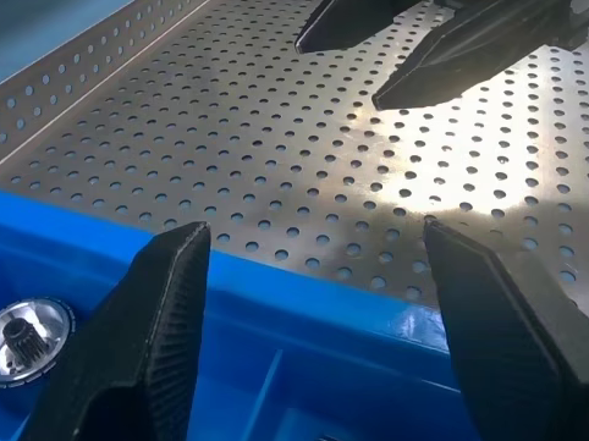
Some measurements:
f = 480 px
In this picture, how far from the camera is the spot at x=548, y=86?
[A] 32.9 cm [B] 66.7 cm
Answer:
A
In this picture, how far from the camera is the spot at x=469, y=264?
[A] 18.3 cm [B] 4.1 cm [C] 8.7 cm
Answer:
C
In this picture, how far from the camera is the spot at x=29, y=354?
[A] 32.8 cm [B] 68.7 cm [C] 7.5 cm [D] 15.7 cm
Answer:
D
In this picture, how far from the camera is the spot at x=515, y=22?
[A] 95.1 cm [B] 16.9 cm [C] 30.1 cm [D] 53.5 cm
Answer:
B
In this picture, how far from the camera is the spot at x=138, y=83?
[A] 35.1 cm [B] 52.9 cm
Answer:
A
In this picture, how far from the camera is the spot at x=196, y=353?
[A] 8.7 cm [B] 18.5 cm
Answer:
A
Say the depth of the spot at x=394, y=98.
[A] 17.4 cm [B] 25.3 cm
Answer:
A
